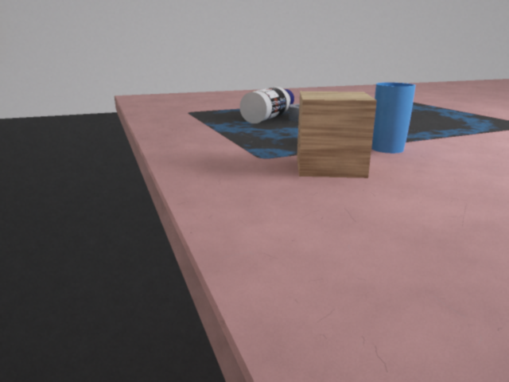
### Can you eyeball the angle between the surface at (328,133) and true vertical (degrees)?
0°

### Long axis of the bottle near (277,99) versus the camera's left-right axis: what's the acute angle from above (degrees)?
61°

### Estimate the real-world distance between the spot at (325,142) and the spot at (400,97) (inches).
4.6 in

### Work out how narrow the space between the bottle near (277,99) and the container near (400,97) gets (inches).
6.4 in

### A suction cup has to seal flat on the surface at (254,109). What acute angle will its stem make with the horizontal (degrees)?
0°

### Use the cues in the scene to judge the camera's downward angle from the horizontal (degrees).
21°

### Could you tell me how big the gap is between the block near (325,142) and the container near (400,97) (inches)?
1.6 in

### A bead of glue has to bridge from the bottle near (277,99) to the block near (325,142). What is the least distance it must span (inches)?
6.7 in

